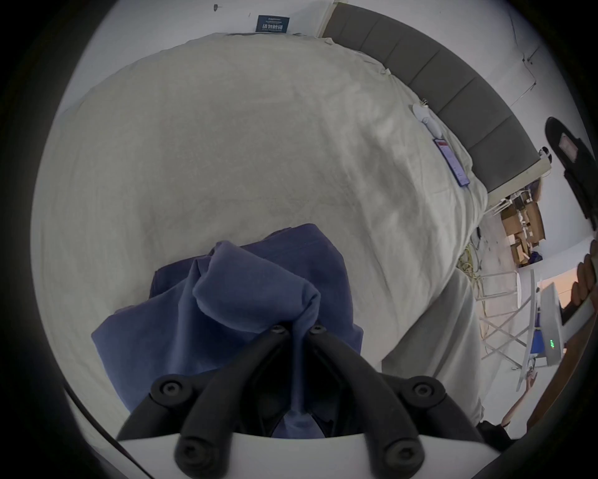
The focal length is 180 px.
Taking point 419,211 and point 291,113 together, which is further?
point 419,211

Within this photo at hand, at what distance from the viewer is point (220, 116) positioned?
19.5 centimetres

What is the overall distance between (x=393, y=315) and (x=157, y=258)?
0.904 ft

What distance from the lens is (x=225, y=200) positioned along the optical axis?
0.558 ft

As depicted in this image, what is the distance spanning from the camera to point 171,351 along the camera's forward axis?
0.323 feet

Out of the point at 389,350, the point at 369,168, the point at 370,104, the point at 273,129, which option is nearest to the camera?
the point at 389,350

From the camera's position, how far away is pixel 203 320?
4.35 inches

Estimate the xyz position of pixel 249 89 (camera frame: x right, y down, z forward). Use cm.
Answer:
(-8.7, -26.0, 22.5)

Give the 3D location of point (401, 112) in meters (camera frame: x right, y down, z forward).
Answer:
(0.276, -0.348, 0.346)

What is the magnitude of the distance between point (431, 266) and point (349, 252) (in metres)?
0.165

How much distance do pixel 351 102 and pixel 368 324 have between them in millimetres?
399

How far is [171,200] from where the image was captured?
0.500ft

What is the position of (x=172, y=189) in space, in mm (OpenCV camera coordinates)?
(-138, -55, 155)

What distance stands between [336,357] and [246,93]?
13.85 inches

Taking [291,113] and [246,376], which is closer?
[246,376]

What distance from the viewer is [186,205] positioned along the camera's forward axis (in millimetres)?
156

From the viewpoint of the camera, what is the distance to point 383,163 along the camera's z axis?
0.257 m

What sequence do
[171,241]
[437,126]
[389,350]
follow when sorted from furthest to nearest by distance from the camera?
[437,126], [389,350], [171,241]

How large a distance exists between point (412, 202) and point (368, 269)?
0.513 ft

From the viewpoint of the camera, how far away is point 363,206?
21.6 cm

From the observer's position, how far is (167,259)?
13.8 centimetres

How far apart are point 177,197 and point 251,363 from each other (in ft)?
0.571

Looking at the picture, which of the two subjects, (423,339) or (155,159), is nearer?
(155,159)
